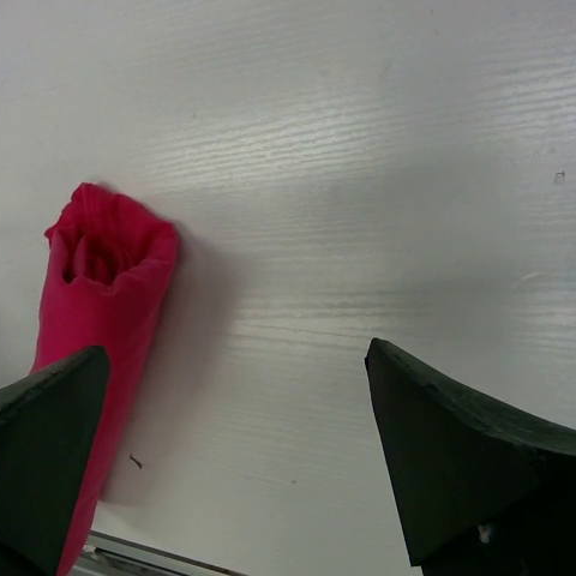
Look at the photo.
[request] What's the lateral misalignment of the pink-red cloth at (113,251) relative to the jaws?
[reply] Left by 0.071 metres
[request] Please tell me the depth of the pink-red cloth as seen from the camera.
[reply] 0.259 metres
